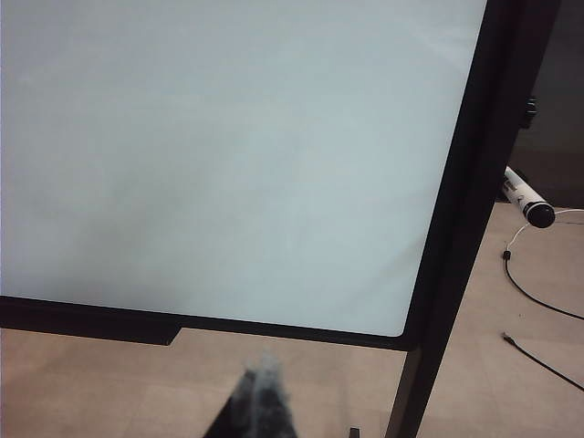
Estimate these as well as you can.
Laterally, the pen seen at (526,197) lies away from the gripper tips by 5.9 in right.
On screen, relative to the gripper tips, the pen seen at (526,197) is higher.
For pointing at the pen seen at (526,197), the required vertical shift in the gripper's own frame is down.
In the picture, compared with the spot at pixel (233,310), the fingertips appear lower.
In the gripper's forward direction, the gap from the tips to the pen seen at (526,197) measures 6.7 in.
